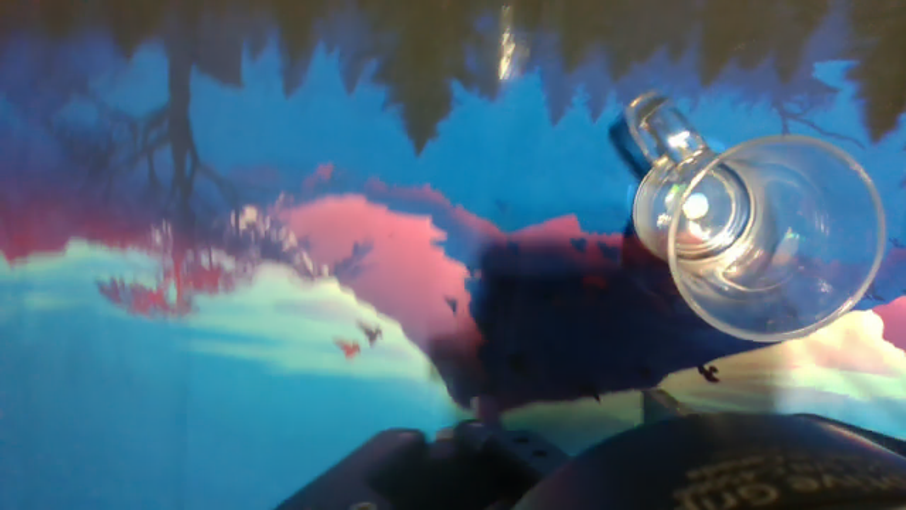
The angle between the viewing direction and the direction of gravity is 11 degrees.
